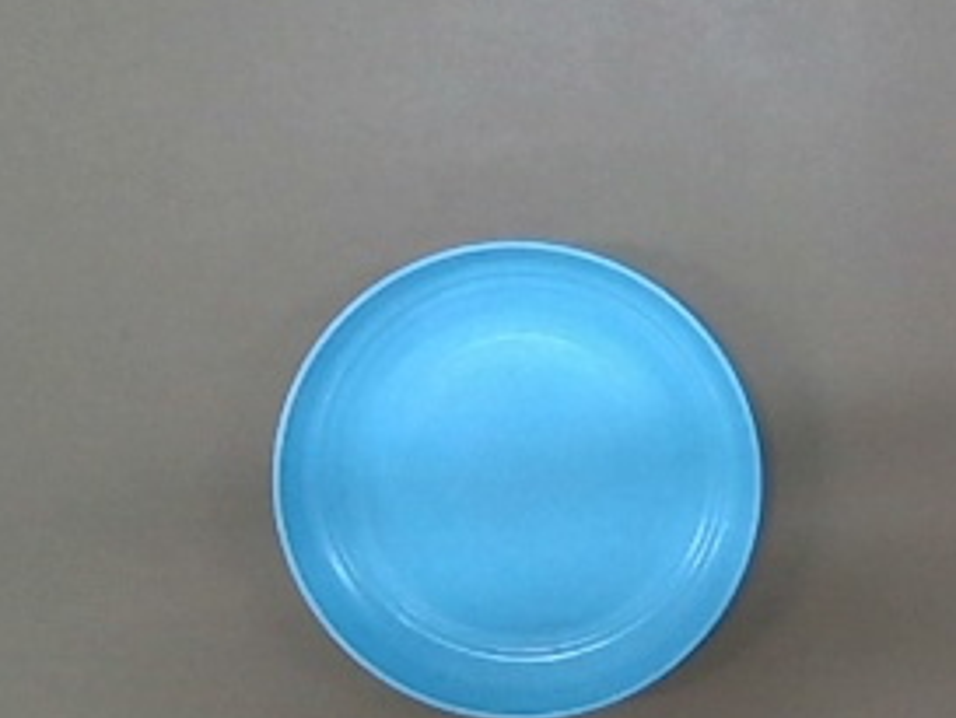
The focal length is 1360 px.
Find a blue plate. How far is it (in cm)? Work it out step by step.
Pixel: (513, 443)
Opposite edges: (347, 310), (689, 652)
Span in pixels = √((689 − 347)² + (652 − 310)²) = 484 px
Actual span ≈ 19.8 cm
Distance = focal length × actual span ÷ span in pixels = 1360 × 19.8 ÷ 484 = 55.6 cm
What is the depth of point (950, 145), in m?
0.56
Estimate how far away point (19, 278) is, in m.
0.56
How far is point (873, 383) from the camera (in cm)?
57.3
